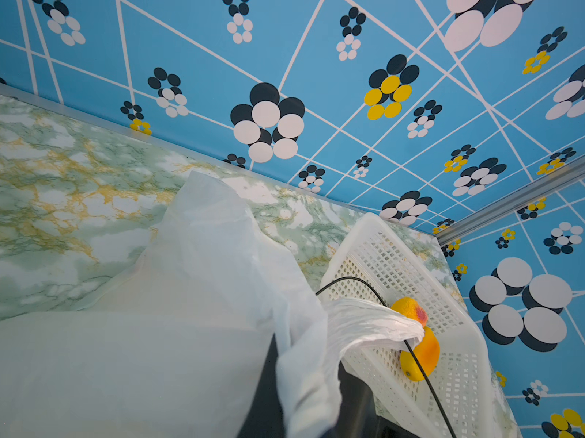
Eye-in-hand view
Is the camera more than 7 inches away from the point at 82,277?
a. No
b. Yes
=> b
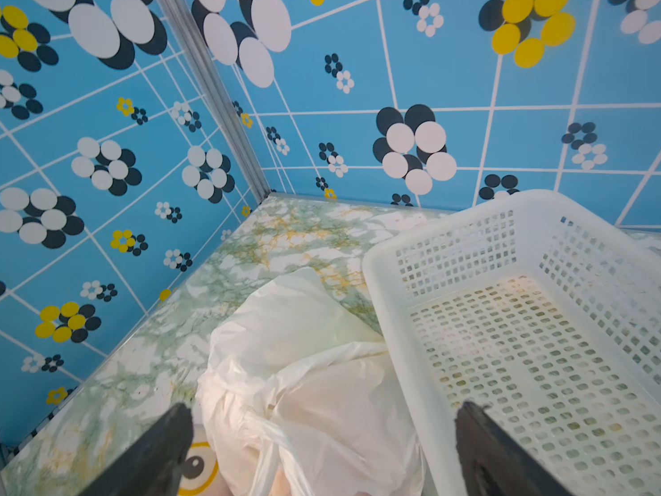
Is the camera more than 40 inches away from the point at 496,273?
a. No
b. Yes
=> a
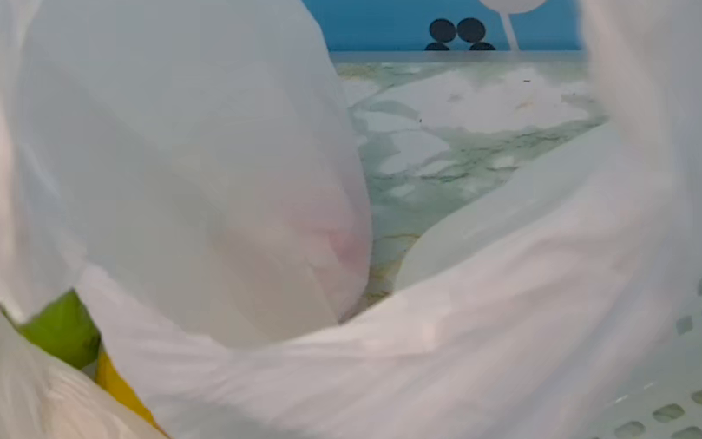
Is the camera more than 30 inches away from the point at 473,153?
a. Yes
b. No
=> b
